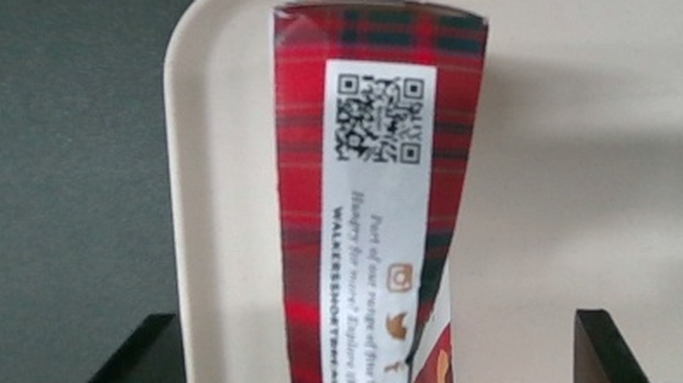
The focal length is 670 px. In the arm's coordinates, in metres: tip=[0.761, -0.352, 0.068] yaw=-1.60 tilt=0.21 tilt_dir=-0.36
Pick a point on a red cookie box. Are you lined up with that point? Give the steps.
Red cookie box: at (376, 285)
Spot straight below the gripper: (374, 316)
Offset right in the picture ≈ 0.000 m
Offset up in the picture ≈ 0.021 m
Picture right, in the arm's axes = (cos(yaw), sin(yaw)) = (cos(-1.60), sin(-1.60)) = (-0.029, -1.000)
Picture up, in the arm's axes = (-sin(yaw), cos(yaw)) = (1.000, -0.029)
Move = offset right * picture right + offset up * picture up = 0.000 * (-0.029, -1.000) + 0.021 * (1.000, -0.029) = (0.021, -0.001) m
Target = tip + move = (0.761, -0.352) + (0.021, -0.001) = (0.782, -0.353) m
Length of the move = sqrt(0.021^2 + (-0.001)^2) = 0.021 m
Lined up (within 0.02 m)? 0.021 >= 0.02, so no
